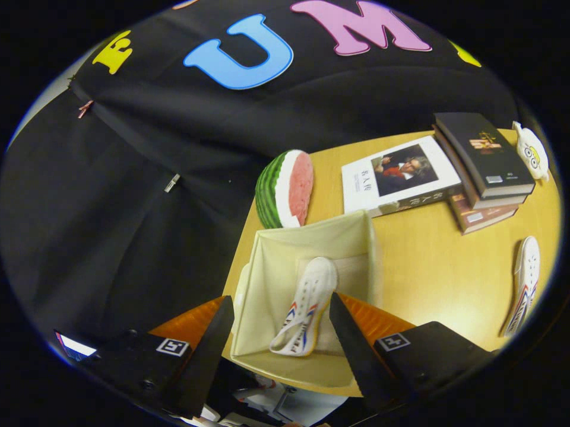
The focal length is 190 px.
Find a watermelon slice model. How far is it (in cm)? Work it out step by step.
Position in the image: (285, 190)
Endpoints: (255, 189), (312, 189)
Apparent span = 312 - 255 = 57 px
Real span ≈ 14.8 cm
Distance = focal length × real span / apparent span = 190 × 14.8 / 57 = 49.3 cm
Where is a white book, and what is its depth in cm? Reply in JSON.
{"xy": [401, 178], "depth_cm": 35.3}
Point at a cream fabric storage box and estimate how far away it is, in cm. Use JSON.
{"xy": [276, 249], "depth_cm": 37.6}
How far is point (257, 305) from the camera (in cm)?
31.0
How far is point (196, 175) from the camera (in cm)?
88.8
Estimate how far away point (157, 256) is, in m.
0.730
